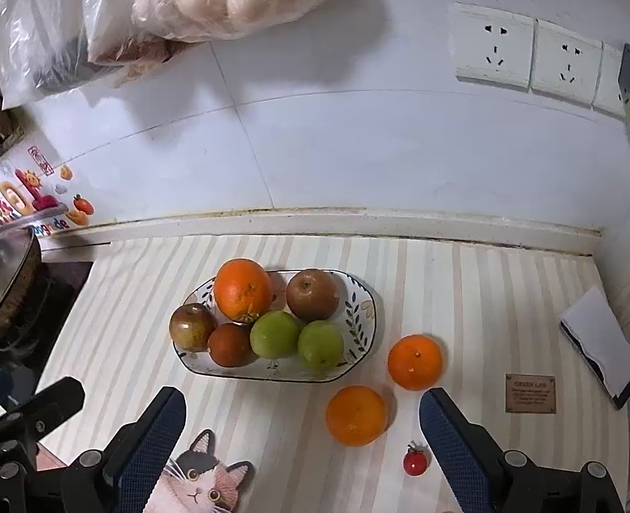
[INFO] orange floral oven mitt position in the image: not in view
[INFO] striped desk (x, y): (x=487, y=282)
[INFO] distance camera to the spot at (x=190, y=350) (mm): 386
